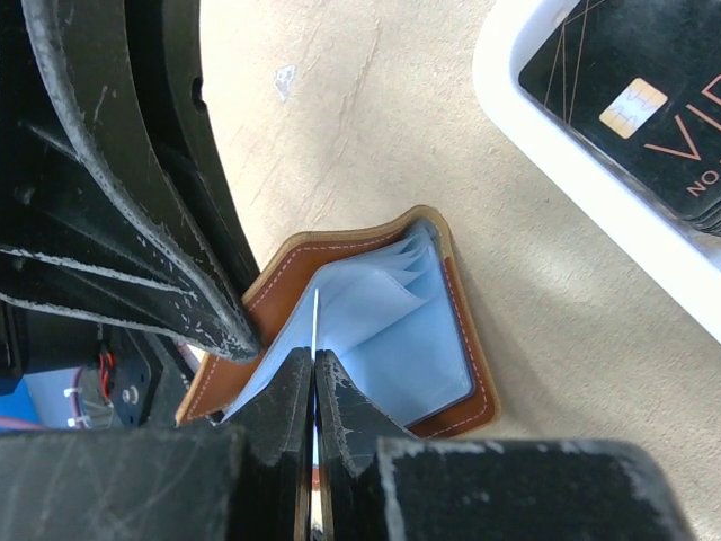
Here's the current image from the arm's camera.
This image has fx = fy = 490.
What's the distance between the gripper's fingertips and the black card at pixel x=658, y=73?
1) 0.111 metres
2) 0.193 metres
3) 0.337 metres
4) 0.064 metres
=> 1
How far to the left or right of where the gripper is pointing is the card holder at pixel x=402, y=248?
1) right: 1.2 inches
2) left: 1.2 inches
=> 1
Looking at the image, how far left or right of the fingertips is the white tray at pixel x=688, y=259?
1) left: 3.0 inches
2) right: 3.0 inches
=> 2
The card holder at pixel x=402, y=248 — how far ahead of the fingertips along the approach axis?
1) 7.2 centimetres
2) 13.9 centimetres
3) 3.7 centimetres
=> 3
